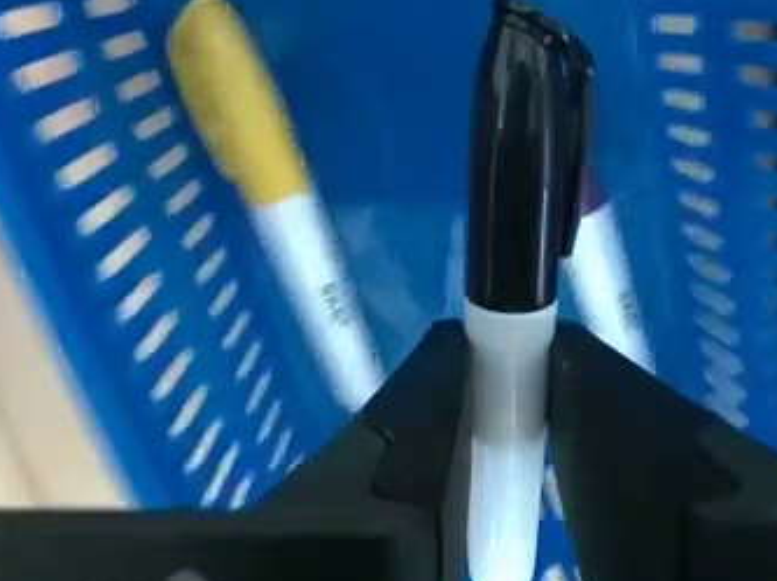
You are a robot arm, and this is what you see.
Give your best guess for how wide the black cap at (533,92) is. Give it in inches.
0.6 in wide.
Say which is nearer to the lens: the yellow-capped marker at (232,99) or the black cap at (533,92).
the black cap
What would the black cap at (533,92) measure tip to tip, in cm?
I make the black cap at (533,92) about 3.6 cm.
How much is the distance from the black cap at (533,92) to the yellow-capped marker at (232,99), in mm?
Looks like 68 mm.
